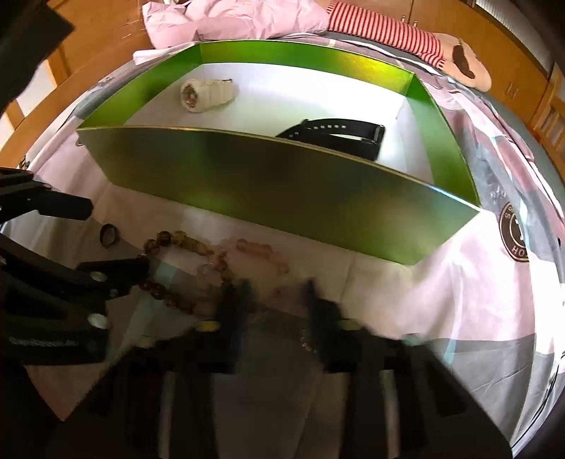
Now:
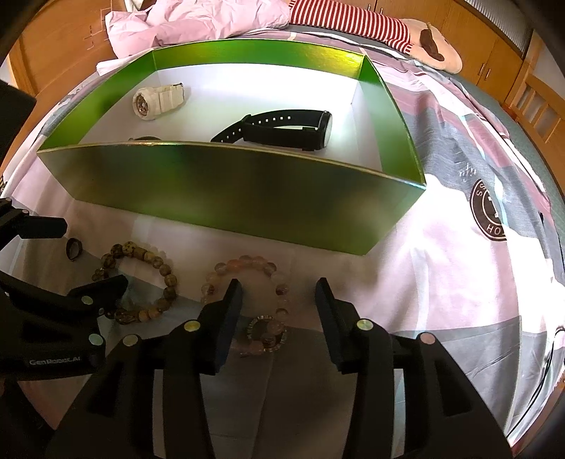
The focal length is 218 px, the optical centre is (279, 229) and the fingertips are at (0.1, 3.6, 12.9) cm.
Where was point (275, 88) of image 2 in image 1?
[322, 94]
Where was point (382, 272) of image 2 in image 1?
[426, 283]
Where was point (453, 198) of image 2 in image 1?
[486, 219]
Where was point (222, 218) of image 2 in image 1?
[275, 216]
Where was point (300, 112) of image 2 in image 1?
[355, 122]
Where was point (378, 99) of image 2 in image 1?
[428, 117]
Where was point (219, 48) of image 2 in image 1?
[265, 48]
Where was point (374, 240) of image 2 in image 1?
[423, 253]
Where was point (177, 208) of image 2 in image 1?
[227, 203]
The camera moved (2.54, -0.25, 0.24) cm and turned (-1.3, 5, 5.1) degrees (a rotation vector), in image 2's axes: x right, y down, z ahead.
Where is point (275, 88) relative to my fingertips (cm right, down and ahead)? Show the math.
In image 1: (322, 94)
Lens distortion: too large to triangulate
Depth by eye ≈ 22.4 cm
Right of the camera ≈ -0.4 cm
Down from the camera ≈ -17.2 cm
From the fingertips = (right, down, depth) - fingertips = (-0.4, -17.2, 22.4) - (0.1, 3.6, 12.9) = (-0.5, -20.8, 9.5) cm
Between the fingers? no
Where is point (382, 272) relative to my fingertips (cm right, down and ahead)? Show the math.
In image 1: (426, 283)
Lens distortion: too large to triangulate
Depth by eye ≈ 12.9 cm
Right of the camera ≈ 6.7 cm
Down from the camera ≈ 2.8 cm
From the fingertips = (right, down, depth) - fingertips = (6.7, 2.8, 12.9) - (0.1, 3.6, 12.9) = (6.6, -0.8, 0.0) cm
Between the fingers? no
